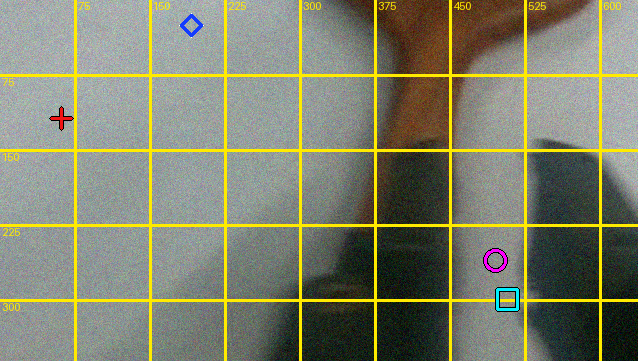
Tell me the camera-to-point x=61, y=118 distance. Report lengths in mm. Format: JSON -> {"value_mm": 194}
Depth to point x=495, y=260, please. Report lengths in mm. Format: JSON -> {"value_mm": 167}
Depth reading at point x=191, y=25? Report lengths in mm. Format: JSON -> {"value_mm": 192}
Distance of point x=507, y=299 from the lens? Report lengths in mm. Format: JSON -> {"value_mm": 165}
